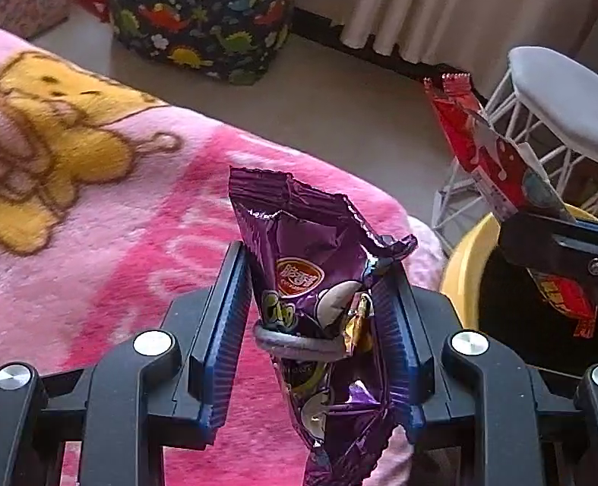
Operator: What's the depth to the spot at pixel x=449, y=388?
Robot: 7.8 cm
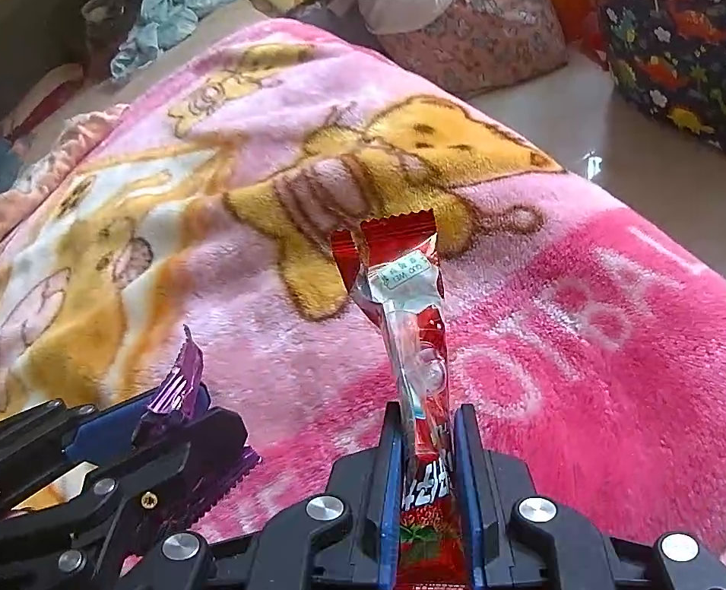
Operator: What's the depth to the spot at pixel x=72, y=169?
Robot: 66.1 cm
